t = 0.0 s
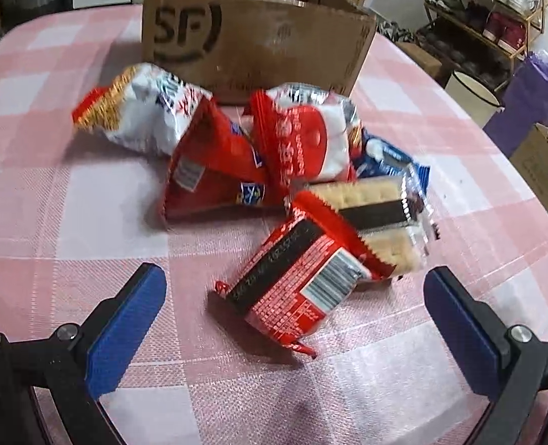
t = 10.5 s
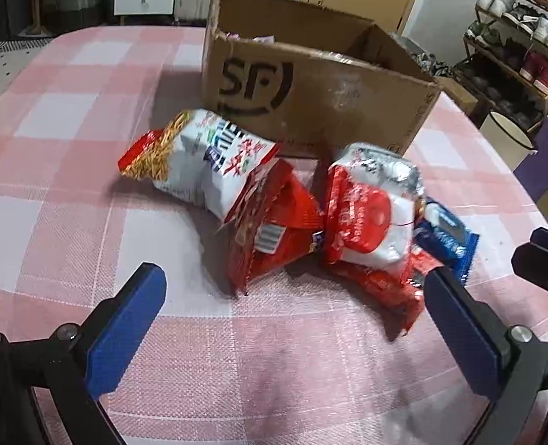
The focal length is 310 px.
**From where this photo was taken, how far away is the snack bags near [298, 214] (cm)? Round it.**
20 centimeters

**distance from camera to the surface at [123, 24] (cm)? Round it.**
162 centimeters

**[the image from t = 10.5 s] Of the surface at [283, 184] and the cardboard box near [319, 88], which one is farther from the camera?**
The cardboard box near [319, 88]

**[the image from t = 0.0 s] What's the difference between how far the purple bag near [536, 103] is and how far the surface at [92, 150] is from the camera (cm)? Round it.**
88 centimeters

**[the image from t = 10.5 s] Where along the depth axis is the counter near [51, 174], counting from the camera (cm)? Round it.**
24 centimeters

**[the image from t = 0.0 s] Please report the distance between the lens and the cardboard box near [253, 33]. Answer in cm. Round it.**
25 centimeters

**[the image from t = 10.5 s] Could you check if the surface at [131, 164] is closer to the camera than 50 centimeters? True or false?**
True

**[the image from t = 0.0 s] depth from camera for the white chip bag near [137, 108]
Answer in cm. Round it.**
22 centimeters

